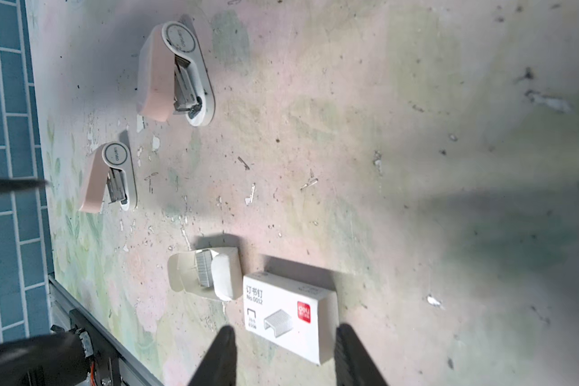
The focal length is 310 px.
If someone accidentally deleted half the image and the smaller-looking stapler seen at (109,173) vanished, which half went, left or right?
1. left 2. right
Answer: 1. left
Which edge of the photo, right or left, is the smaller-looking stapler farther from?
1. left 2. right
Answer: 2. right
